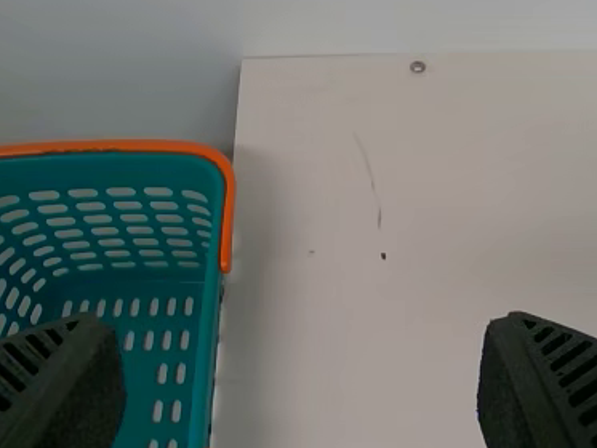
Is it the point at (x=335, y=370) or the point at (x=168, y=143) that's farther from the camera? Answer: point at (x=168, y=143)
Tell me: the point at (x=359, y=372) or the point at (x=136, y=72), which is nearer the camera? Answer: point at (x=359, y=372)
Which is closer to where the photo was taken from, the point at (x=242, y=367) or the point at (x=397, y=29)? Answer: point at (x=242, y=367)
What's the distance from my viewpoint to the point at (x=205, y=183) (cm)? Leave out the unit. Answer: 53.2
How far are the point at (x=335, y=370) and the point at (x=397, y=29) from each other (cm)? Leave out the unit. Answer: 32.8
